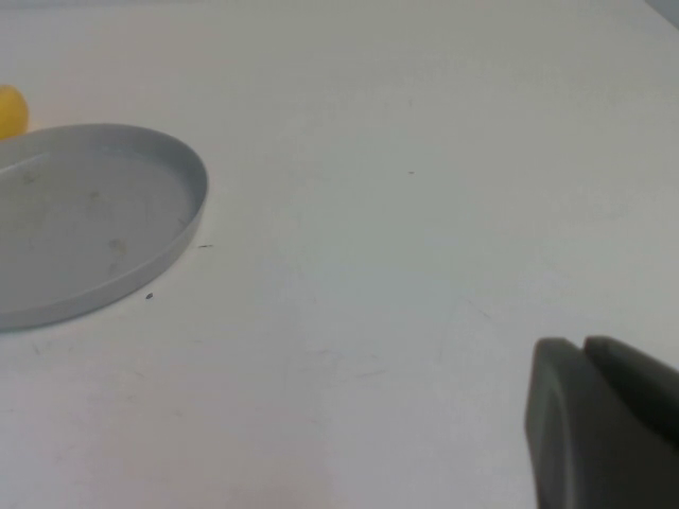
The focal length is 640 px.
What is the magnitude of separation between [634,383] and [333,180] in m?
0.331

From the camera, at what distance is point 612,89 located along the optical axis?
512 mm

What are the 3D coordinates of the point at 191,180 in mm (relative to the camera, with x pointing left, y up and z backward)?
(92, 55, -405)

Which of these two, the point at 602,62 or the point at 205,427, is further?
the point at 602,62

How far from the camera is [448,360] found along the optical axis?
0.987 ft

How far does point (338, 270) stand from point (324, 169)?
0.104m

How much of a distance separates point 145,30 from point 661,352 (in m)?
0.524

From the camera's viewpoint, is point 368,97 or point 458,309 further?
point 368,97

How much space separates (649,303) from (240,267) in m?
0.213

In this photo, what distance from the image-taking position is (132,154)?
0.437 metres

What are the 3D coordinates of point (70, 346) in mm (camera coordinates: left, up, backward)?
(127, -37, -309)

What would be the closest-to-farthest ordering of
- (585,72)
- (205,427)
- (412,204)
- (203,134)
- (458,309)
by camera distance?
1. (205,427)
2. (458,309)
3. (412,204)
4. (203,134)
5. (585,72)

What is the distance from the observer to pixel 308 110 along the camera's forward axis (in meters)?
0.489

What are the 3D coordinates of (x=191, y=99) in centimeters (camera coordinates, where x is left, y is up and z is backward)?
(11.4, 13.2, -50.4)

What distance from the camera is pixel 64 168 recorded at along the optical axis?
42.6 cm

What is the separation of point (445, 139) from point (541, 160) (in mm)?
67

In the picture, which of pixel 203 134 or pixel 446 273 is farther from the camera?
pixel 203 134

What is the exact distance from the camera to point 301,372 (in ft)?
0.971

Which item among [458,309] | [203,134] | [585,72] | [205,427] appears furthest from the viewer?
[585,72]

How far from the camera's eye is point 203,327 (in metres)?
0.318

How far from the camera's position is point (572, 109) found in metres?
0.487

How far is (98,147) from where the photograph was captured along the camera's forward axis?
1.448ft

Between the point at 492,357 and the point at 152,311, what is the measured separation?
0.556ft
